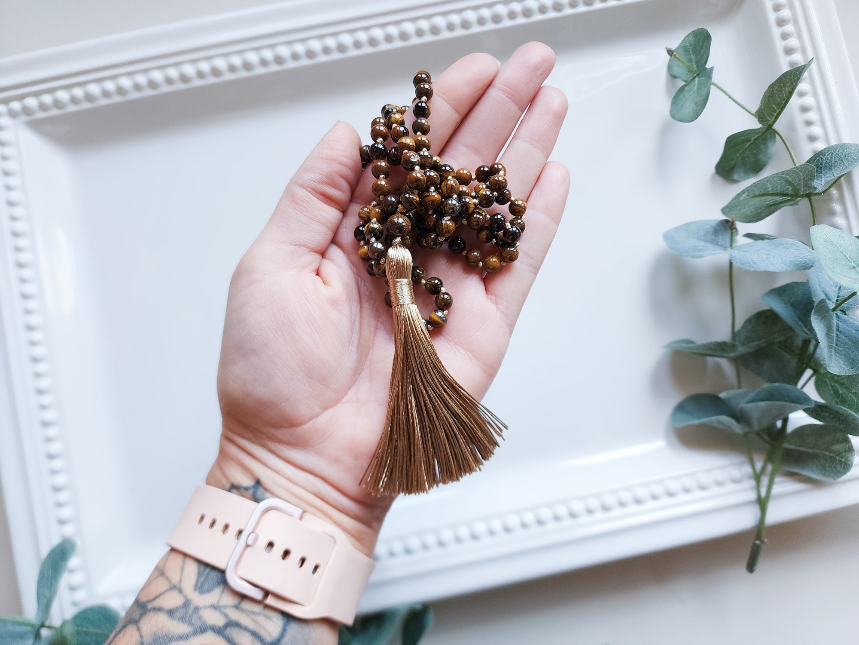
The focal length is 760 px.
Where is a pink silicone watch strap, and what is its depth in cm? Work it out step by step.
Position in the image: (275, 554)
Edges: (182, 513), (360, 592)
Apparent size = √((360 − 182)² + (592 − 513)²) = 195 px
Physical size ≈ 6.5 cm
Depth = focal length × physical size ÷ apparent size = 760 × 6.5 ÷ 195 = 25.3 cm
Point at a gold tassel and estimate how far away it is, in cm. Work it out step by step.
Position in the image: (424, 406)
Edges: (398, 241), (436, 485)
Apparent size = √((436 − 398)² + (485 − 241)²) = 247 px
Physical size ≈ 8.5 cm
Depth = focal length × physical size ÷ apparent size = 760 × 8.5 ÷ 247 = 26.2 cm
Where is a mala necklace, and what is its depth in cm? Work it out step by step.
Position in the image: (385, 242)
Edges: (427, 74), (430, 486)
Apparent size = √((430 − 427)² + (486 − 74)²) = 412 px
Physical size ≈ 14.4 cm
Depth = focal length × physical size ÷ apparent size = 760 × 14.4 ÷ 412 = 26.6 cm
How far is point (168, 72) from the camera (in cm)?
32.7
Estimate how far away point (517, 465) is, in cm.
32.8
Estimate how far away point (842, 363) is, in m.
0.27
